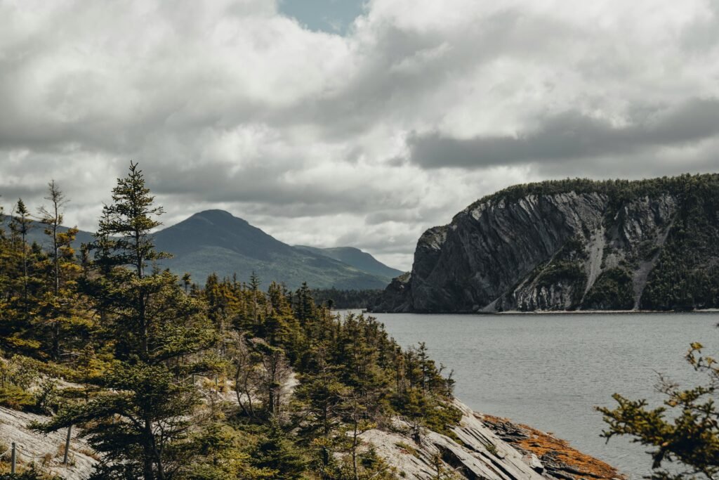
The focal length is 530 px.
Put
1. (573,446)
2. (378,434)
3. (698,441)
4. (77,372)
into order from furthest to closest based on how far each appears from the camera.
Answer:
1. (573,446)
2. (378,434)
3. (77,372)
4. (698,441)

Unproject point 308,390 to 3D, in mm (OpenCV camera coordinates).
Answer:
(-3811, 11250, 39438)

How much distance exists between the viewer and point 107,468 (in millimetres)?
20953

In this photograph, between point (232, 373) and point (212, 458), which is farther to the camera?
point (232, 373)

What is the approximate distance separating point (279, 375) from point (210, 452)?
105ft

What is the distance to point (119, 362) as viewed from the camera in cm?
2122

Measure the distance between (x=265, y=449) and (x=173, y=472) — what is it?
9.83 meters

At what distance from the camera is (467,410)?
216ft

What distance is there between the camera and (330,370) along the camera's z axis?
152 ft

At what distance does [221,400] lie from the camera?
5456 centimetres

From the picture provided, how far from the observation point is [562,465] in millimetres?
50438

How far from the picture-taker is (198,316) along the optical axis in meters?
24.8

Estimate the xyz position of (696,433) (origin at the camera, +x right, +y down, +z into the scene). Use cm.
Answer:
(782, 450, 1223)

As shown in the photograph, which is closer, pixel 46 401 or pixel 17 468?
pixel 17 468

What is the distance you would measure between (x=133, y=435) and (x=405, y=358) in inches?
1845

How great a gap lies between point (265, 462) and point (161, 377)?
11.9 meters

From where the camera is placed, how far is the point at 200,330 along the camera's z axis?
2294 cm

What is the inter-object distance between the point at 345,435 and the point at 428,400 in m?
17.6

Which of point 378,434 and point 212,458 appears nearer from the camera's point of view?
point 212,458

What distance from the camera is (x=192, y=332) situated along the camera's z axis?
74.2 ft

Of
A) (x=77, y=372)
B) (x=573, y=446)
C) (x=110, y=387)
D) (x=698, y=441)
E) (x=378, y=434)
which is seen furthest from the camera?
(x=573, y=446)

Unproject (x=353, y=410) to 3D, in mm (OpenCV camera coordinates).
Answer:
(-448, 12762, 39562)

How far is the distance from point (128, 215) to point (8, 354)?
26249mm
